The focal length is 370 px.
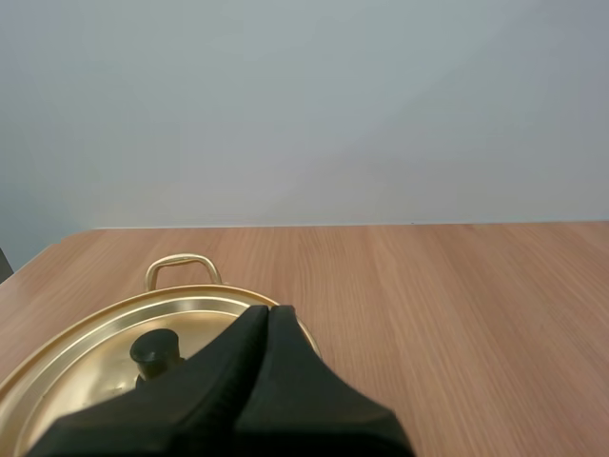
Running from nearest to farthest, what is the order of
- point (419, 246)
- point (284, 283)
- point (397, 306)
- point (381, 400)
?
1. point (381, 400)
2. point (397, 306)
3. point (284, 283)
4. point (419, 246)

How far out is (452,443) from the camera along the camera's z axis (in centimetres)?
23.1

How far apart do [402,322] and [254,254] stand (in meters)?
0.19

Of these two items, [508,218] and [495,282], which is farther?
[508,218]

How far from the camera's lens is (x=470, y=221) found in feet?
1.64

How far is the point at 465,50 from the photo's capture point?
399 mm

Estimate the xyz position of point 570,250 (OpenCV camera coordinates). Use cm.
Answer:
(30.5, 2.7, 43.1)

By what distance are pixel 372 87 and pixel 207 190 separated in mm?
242

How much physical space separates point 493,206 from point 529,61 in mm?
176

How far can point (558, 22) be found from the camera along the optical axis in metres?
0.38

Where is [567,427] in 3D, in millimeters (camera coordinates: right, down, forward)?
(167, 131, 239)

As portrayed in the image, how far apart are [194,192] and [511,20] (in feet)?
1.36

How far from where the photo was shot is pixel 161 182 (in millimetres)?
479

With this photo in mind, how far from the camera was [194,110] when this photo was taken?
17.09 inches

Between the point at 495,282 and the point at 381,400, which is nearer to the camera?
the point at 381,400

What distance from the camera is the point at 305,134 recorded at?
17.58 inches

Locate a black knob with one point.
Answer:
(154, 351)

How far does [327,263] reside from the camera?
420 millimetres
